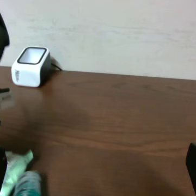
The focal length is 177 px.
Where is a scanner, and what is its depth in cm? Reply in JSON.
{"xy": [30, 66], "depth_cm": 48.4}
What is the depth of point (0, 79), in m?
0.548
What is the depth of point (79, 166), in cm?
28.3
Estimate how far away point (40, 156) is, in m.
0.299
